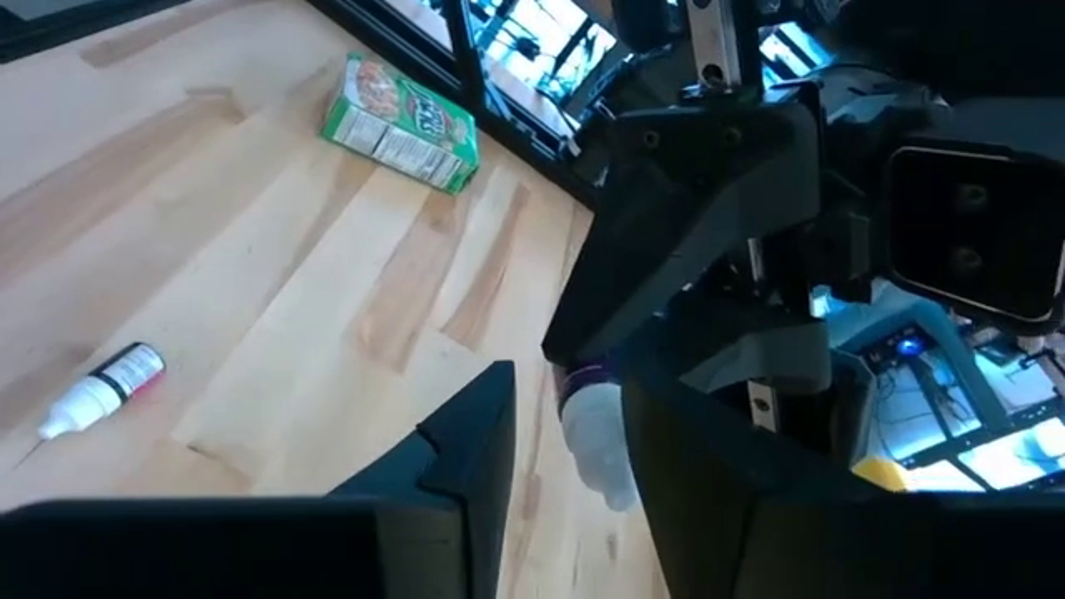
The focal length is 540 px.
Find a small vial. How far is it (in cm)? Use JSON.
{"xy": [135, 366], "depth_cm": 23.3}
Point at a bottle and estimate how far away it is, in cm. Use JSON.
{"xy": [589, 390], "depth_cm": 11.7}
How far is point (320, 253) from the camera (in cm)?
35.1
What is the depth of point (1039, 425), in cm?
260.5
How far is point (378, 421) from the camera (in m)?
0.306
